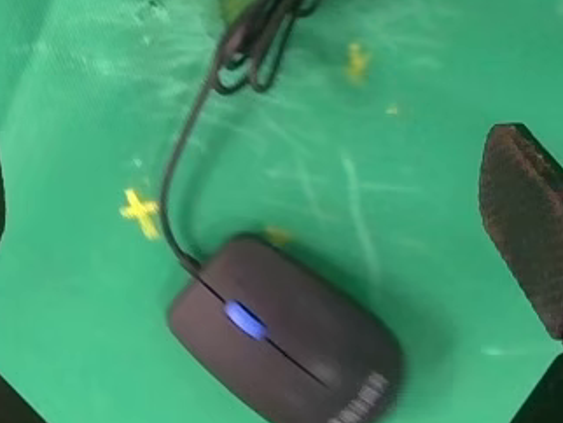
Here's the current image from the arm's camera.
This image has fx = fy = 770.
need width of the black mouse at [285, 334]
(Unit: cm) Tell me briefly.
6.1 cm or so.
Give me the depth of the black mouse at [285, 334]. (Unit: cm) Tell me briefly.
The camera is 30.7 cm from the black mouse at [285, 334].
